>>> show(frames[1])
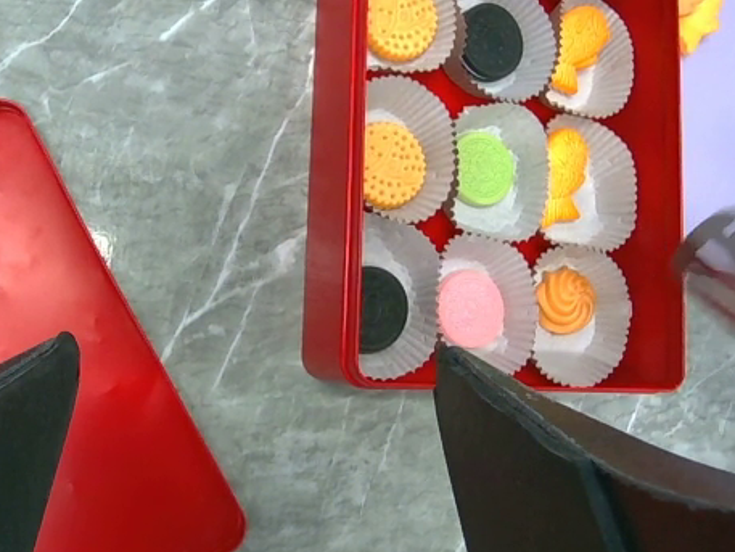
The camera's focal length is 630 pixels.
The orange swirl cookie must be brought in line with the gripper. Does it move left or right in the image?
left
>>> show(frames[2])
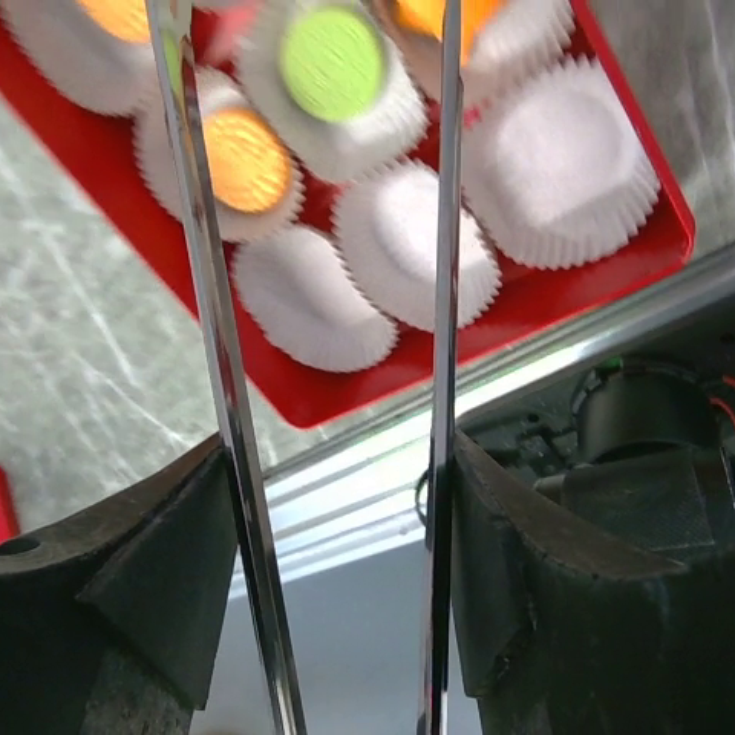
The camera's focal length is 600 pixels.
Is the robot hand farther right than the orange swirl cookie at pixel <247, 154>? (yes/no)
yes
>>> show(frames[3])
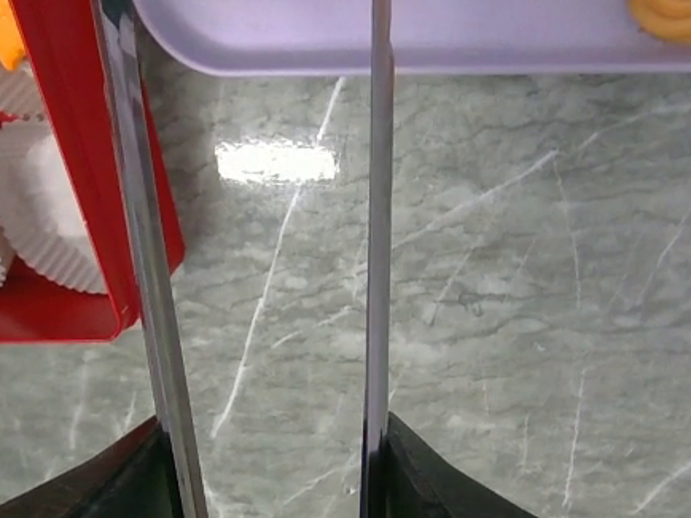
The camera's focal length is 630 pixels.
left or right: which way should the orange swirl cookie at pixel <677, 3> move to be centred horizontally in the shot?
left
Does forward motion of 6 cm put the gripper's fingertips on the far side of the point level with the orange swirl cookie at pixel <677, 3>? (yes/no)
no
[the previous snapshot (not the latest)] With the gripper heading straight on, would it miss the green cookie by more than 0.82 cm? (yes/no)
yes
